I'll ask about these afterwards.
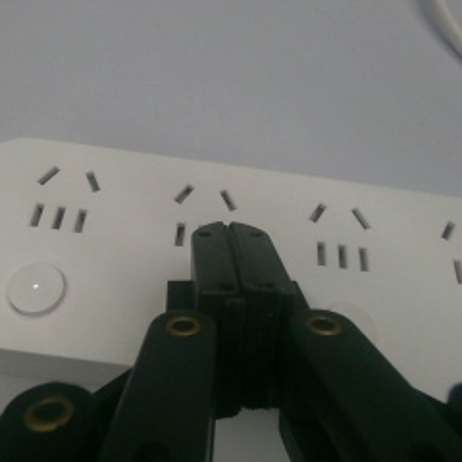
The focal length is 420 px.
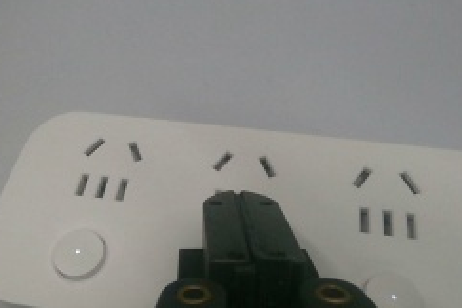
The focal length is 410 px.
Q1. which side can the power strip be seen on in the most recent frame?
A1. Left.

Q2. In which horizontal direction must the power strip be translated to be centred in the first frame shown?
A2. Left.

